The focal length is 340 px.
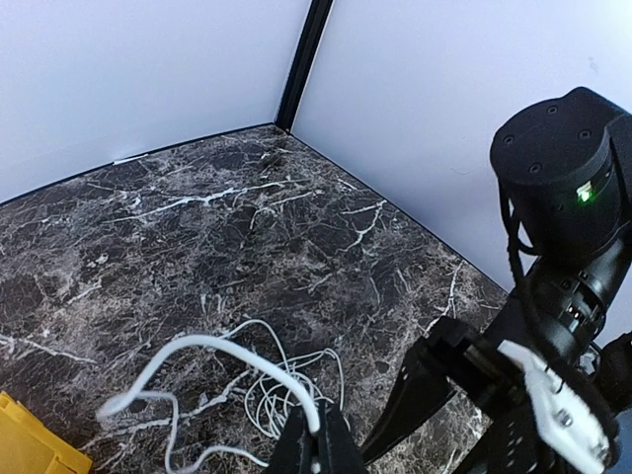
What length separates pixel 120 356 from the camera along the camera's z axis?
10.45 inches

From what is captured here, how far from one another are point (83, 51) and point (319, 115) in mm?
495

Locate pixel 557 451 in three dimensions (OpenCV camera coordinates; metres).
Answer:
(0.072, 0.062, 0.066)

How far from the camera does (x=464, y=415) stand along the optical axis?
0.318m

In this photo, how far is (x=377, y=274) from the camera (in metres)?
0.449

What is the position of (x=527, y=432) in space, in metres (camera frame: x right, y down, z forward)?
(0.071, 0.062, 0.081)

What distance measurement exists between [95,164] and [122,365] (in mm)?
352

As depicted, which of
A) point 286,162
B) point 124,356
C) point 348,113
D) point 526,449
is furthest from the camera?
point 348,113

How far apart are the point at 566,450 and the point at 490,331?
95mm

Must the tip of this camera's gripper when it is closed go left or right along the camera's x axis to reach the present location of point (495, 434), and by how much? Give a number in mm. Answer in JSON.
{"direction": "right", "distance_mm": 65}

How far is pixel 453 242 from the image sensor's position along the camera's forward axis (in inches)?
24.43

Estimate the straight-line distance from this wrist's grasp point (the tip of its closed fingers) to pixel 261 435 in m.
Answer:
0.204

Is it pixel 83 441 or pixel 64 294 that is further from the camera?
pixel 64 294

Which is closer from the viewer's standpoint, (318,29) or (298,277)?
(298,277)

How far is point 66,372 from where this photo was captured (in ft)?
0.765

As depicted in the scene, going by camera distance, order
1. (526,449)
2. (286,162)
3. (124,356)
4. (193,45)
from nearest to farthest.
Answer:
1. (526,449)
2. (124,356)
3. (193,45)
4. (286,162)

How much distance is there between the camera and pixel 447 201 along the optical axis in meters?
0.599

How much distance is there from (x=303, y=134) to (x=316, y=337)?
1.748ft

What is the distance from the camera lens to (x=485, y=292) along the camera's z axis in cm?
48.8

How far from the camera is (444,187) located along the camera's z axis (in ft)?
1.944

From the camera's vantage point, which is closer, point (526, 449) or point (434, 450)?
point (526, 449)

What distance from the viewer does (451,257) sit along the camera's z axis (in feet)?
1.743

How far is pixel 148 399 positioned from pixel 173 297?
11.4 cm

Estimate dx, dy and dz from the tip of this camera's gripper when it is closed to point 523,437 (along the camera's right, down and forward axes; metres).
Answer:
(0.067, 0.010, -0.012)

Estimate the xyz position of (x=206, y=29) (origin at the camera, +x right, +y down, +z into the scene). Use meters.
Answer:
(-0.163, -0.338, 0.459)

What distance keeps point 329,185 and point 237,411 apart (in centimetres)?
40.6

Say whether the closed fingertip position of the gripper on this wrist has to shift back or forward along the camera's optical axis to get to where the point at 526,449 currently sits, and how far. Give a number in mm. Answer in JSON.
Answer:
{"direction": "back", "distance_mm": 18}
